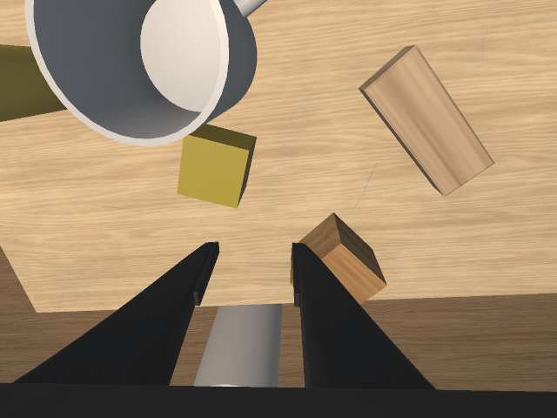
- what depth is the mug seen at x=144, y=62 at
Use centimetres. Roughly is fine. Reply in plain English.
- The camera is separated from the mug seen at x=144, y=62 by 19 cm.
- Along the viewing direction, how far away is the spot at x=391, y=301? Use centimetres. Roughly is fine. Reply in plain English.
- In this image, the depth of the spot at x=391, y=301 is roughly 126 cm.
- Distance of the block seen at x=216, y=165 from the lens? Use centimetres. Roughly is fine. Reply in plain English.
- From the lens, the block seen at x=216, y=165 is about 18 cm away.
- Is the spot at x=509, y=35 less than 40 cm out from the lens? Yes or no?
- yes
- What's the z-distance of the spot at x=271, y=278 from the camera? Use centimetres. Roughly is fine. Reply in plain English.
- The range from the camera to the spot at x=271, y=278 is 26 cm.
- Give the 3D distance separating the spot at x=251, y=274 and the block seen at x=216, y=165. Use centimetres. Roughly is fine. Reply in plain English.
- The distance from the spot at x=251, y=274 to the block seen at x=216, y=165 is 11 cm.
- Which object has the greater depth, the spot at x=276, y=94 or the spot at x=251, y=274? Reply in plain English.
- Between the spot at x=276, y=94 and the spot at x=251, y=274, the one lying at greater depth is the spot at x=251, y=274.
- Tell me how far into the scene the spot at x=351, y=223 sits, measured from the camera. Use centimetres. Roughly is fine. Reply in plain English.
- Measured from the camera, the spot at x=351, y=223 is 23 cm away.
